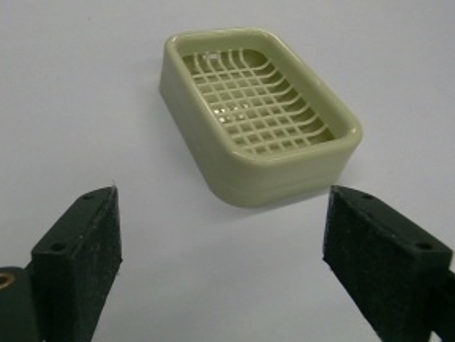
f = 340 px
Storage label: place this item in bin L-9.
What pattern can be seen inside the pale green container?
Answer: A grid of crossing bars
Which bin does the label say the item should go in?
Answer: Bin L-9
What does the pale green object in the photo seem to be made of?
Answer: It seems to be made of smooth, glossy plastic.
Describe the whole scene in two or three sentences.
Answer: A pale green soap dish with rounded corners and a slatted grid inside sits on a plain white surface. Two black gripper fingers reach in from the lower left and lower right, with the dish beyond them. Nothing else is on the surface.
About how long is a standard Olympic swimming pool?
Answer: A standard Olympic swimming pool is 50 metres long.
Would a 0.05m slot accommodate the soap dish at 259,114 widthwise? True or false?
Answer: False
